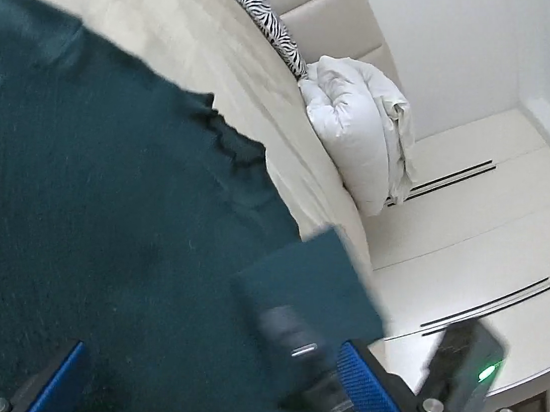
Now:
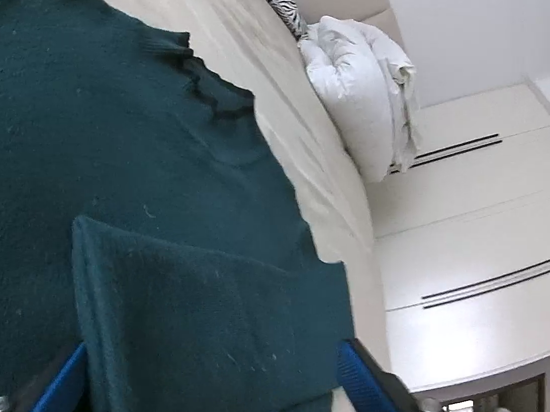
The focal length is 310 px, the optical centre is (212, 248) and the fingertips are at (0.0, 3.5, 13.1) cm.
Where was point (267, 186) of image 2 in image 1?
[276, 224]
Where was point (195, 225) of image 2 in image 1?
[223, 253]
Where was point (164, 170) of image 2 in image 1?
[199, 212]
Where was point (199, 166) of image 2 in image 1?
[225, 208]
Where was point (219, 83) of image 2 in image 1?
[237, 137]
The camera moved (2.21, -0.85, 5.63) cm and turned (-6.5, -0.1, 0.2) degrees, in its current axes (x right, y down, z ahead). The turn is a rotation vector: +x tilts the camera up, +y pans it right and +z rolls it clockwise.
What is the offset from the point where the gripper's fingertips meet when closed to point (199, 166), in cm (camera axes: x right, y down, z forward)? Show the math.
Same point in image 1: (225, 208)
Lens distortion: small
Corrected for the turn = (225, 208) rotated by (6.5, 0.1, -0.2) degrees = (226, 172)
Parallax in x = 226 - 199 = 27 px
Pixels from centre = 226 - 212 = 14 px
Depth = (focal length × move right - pixels from centre × move ahead) / parallax = (310 × 2.21 - 14 × 5.63) / 27 = (685.1 - 78.82) / 27 = 606.28 / 27 = 22.5 cm
Right of the camera ≈ -1.0 cm
Down from the camera ≈ -6.1 cm
Offset = (right, down, depth) - fingertips = (-1.0, -6.1, 22.5) - (0.0, 3.5, 13.1) = (-1.0, -9.6, 9.4) cm
Between the fingers? no
